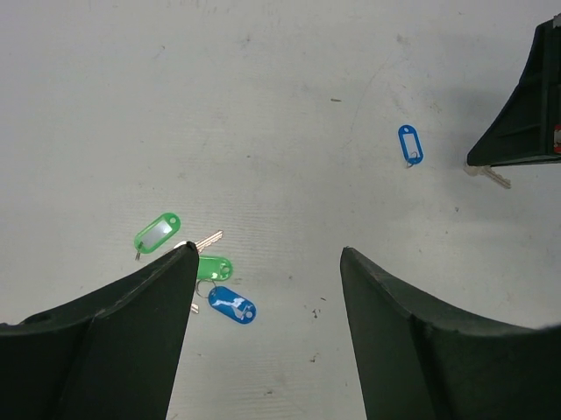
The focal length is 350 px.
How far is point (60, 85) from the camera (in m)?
0.354
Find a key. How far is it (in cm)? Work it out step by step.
Position in the image: (497, 177)
Endpoints: (464, 165), (510, 182)
Apparent span = √((510 - 464)² + (182 - 165)²) = 49 px
Physical span ≈ 6.0 cm
Depth = focal length × physical span / apparent span = 350 × 6.0 / 49 = 42.9 cm
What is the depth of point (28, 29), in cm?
36.2
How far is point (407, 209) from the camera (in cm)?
37.8
